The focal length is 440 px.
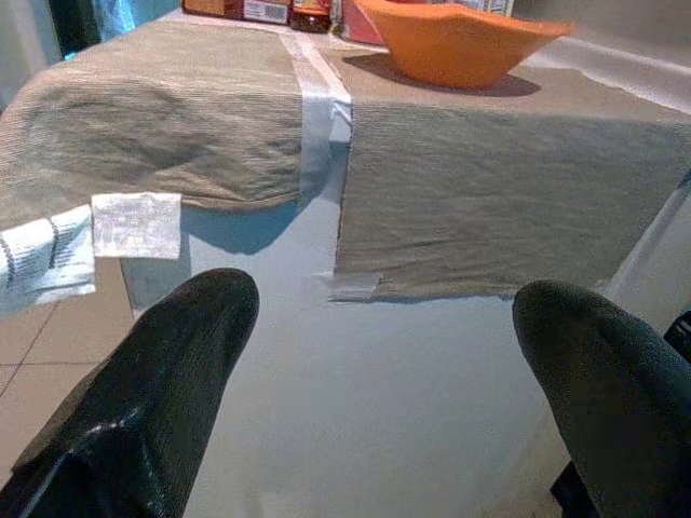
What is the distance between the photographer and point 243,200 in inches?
13.83

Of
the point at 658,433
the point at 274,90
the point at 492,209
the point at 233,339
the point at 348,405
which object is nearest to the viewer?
the point at 658,433

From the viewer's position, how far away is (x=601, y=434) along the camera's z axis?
0.243 feet

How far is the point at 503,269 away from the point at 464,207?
102mm

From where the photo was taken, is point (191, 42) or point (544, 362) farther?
point (191, 42)

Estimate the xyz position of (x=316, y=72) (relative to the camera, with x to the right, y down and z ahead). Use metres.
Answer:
(-0.028, -0.167, 0.386)

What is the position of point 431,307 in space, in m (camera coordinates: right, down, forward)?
(0.093, 0.051, 0.492)

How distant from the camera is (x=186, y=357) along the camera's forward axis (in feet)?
0.219

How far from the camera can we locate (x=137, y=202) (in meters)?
0.341

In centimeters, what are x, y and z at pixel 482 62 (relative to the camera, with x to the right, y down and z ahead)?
(11.2, -16.7, 36.4)

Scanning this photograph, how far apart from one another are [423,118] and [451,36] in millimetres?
67

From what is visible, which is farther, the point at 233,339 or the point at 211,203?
the point at 211,203

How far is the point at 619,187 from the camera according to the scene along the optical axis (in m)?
0.410

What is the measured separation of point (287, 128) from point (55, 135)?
0.158 m

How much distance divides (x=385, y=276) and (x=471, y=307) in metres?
0.119

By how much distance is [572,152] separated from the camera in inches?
14.97

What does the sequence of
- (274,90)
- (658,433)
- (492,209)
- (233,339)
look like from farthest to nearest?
(492,209)
(274,90)
(233,339)
(658,433)

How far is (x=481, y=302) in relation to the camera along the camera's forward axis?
0.499 meters

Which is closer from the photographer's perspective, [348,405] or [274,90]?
[274,90]

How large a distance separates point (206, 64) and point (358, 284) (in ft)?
0.805

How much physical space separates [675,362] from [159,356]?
0.078 m

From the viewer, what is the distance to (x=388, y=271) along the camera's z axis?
1.462 feet

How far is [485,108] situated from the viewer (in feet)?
1.143
